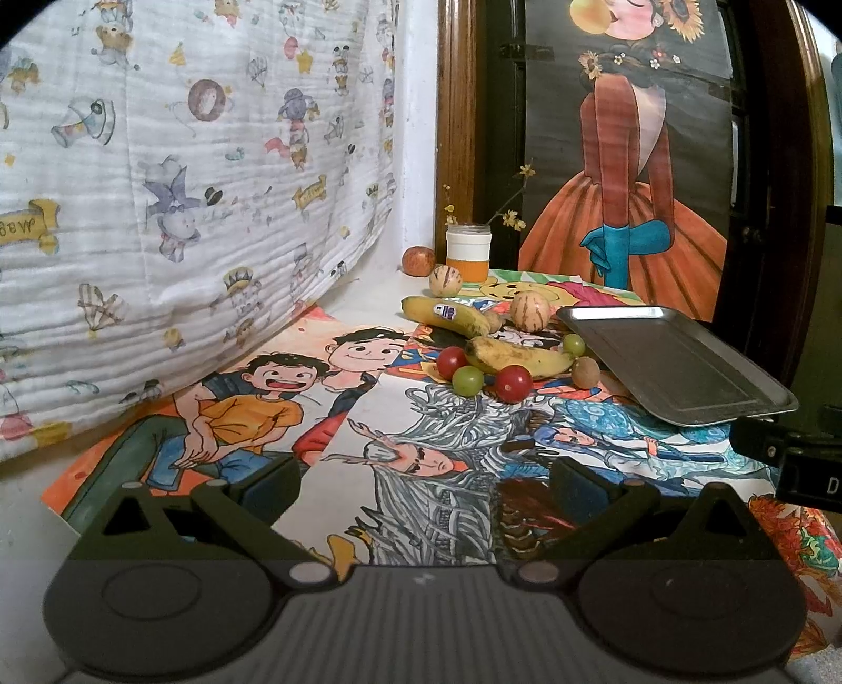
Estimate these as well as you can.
In the photo, is the dull metal tray at (x=679, y=363) further right or further left than the cartoon-printed table cover at (x=273, y=400)?

Right

The cartoon-printed table cover at (x=273, y=400) is the target. Which way does the green grape have to move in the image to reach it, right or left?

Left

Taking the smooth red tomato at (x=513, y=383) as the fixed target, in which direction, right or left, must the cartoon-printed table cover at (x=273, y=400) travel within the frame?

Right

With fingers that open to 14 mm, is the green grape too wide for the gripper to close around it?

Yep

